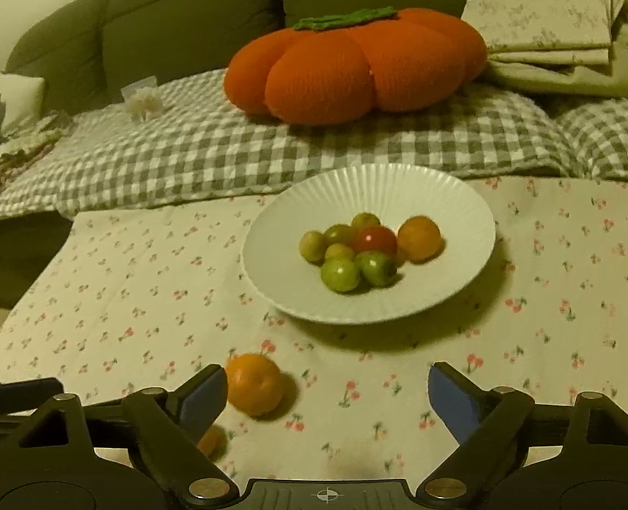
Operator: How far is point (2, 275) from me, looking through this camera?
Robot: I'd say 81.7 centimeters.
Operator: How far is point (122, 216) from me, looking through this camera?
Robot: I'd say 52.9 centimeters.
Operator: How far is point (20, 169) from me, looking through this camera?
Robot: I'd say 77.5 centimeters.
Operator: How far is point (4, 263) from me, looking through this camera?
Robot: I'd say 77.5 centimeters.
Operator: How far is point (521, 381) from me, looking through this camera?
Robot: I'd say 23.2 centimeters.
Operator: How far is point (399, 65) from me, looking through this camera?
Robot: I'd say 40.2 centimeters.
